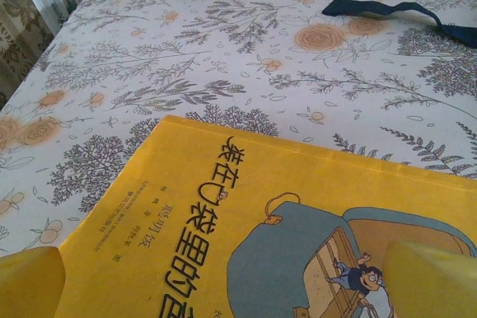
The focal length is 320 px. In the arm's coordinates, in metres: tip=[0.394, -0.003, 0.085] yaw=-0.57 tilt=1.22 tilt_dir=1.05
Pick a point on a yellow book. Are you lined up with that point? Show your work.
Yellow book: pixel (279, 232)
Spot straight below the gripper: (241, 312)
Error right in the image ~ 0.020 m
Error up in the image ~ 0.033 m
Image right, in the arm's axes = (cos(yaw), sin(yaw)) = (cos(-0.57), sin(-0.57)) = (0.842, -0.540)
Image up, in the arm's axes = (-sin(yaw), cos(yaw)) = (0.540, 0.842)
Move = error right * image right + error up * image up = 0.020 * (0.842, -0.540) + 0.033 * (0.540, 0.842) = (0.035, 0.017) m
New position = tip + move = (0.394, -0.003) + (0.035, 0.017) = (0.429, 0.014) m
Distance to move = sqrt(0.035**2 + 0.017**2) = 0.039 m
Lined up (within 0.02 m)? 0.039 >= 0.02, so no
